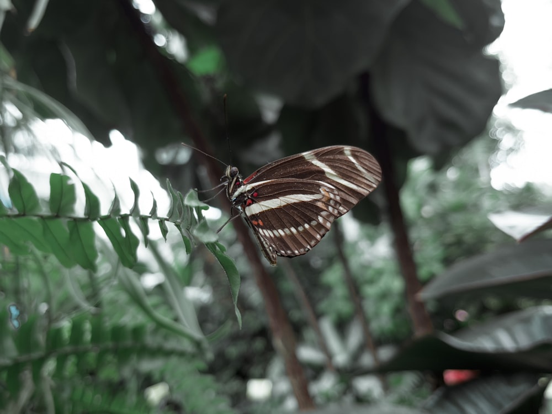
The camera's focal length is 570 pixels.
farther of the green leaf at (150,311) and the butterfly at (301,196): The green leaf.
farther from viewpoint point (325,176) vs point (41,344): Point (41,344).
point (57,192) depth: 159 mm.
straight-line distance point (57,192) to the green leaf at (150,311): 83 mm.
